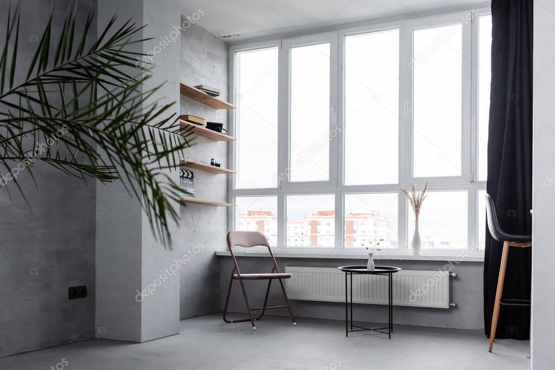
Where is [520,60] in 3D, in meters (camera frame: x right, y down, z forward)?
(2.03, -1.04, 4.24)

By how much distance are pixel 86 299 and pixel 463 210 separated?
335cm

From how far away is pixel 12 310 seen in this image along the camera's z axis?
3.37 metres

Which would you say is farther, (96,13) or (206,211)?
(206,211)

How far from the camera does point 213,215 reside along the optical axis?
5.41m

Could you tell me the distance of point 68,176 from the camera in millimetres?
3871

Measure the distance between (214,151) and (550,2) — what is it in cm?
352

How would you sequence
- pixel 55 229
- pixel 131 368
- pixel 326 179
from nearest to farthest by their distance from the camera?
pixel 131 368 < pixel 55 229 < pixel 326 179

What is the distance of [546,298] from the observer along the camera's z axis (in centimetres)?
264

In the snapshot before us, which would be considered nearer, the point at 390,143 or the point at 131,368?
the point at 131,368

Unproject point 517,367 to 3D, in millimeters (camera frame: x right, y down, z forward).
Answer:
(1501, 1140, 3184)

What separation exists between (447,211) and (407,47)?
64.9 inches

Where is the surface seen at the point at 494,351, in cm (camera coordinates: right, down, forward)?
(155, 119, 363)

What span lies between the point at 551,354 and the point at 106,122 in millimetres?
3266

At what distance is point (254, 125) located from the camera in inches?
223

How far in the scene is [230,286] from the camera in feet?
15.0

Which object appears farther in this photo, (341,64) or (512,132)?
(341,64)

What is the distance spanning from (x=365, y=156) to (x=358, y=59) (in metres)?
1.00

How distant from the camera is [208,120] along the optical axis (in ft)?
17.6

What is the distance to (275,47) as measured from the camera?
5.65 metres

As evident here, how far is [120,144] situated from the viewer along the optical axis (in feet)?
3.34

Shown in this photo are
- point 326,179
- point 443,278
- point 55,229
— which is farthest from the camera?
point 326,179

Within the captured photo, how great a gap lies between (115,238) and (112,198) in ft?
1.05
